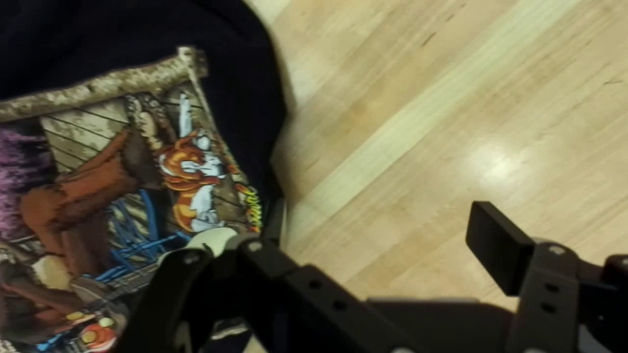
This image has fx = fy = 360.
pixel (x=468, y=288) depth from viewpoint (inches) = 12
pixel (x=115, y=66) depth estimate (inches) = 9
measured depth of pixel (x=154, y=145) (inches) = 10
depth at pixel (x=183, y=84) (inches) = 9
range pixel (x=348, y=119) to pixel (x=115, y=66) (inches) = 6
